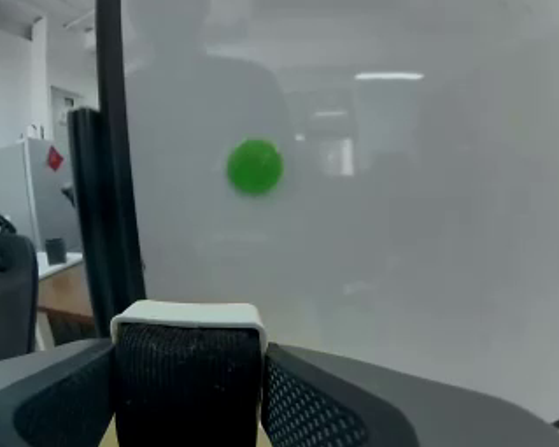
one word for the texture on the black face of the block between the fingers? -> Ribbed
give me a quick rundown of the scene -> The gripper has a black block with a white edge between its dark fingers, facing a glossy white board with a round green piece on it. The board has a black frame on its left side. Past that is a room with part of a dark chair, a desk with a dark cup, and a pale cabinet-like unit with a red diamond on it.
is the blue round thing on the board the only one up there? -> There's only one round thing visible on the board, but it's green, not blue.
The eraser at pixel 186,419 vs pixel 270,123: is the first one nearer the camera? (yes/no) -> yes
